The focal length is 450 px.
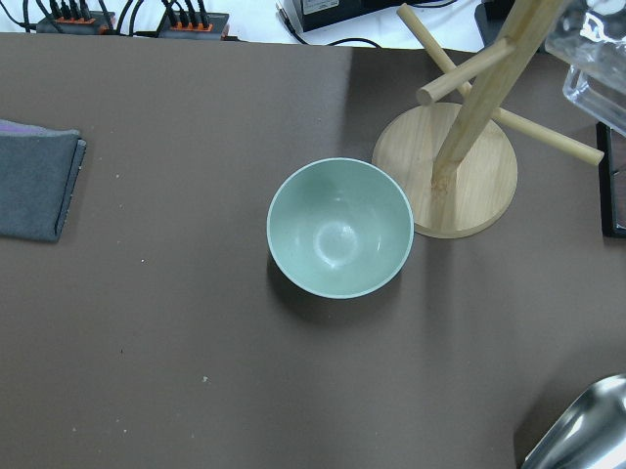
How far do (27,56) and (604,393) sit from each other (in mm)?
720

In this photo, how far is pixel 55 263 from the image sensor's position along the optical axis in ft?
1.57

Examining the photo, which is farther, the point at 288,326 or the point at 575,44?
the point at 288,326

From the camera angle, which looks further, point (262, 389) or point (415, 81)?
point (415, 81)

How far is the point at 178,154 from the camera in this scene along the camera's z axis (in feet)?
1.66

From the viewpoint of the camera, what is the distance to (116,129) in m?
0.52

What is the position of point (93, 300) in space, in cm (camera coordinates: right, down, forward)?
(-22.8, 7.0, 46.6)

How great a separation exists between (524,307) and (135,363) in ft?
1.28

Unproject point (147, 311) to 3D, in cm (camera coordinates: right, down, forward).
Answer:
(-17.0, 8.0, 46.1)

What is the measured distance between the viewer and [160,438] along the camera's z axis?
0.43 m

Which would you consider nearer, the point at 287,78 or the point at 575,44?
the point at 575,44

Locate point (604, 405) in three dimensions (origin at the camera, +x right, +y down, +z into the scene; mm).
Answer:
(259, 155, 402)

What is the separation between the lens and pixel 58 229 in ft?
1.59

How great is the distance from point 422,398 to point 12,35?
0.64m

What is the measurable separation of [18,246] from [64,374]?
0.15 metres

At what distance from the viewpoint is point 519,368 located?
432mm

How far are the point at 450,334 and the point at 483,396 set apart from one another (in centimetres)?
6.3

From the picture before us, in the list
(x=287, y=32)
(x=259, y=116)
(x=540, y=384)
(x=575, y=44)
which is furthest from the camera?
(x=287, y=32)

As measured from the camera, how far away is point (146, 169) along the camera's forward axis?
1.646 feet

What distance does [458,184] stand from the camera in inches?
18.48

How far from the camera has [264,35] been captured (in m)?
0.66

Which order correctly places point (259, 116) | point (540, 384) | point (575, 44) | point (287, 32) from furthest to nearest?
1. point (287, 32)
2. point (259, 116)
3. point (540, 384)
4. point (575, 44)

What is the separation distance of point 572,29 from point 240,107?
1.208 feet
